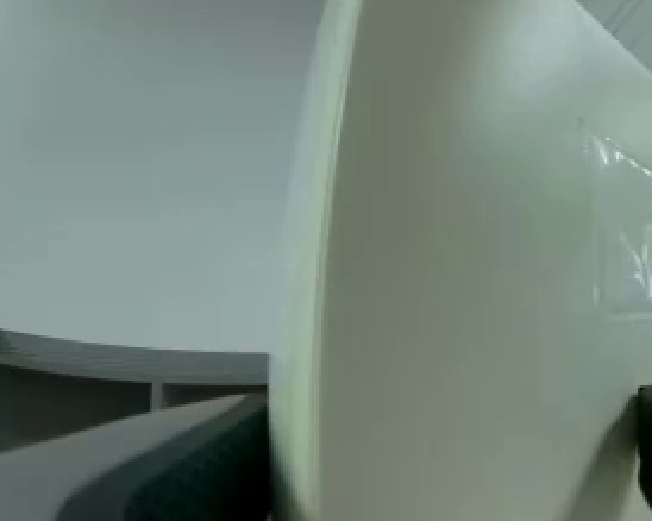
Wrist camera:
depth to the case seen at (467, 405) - 8.8 cm.
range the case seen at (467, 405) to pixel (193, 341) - 59.9 cm.
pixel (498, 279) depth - 9.0 cm.
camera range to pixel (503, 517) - 8.7 cm.
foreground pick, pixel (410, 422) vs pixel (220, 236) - Pixel (410, 422).
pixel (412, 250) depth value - 8.8 cm.
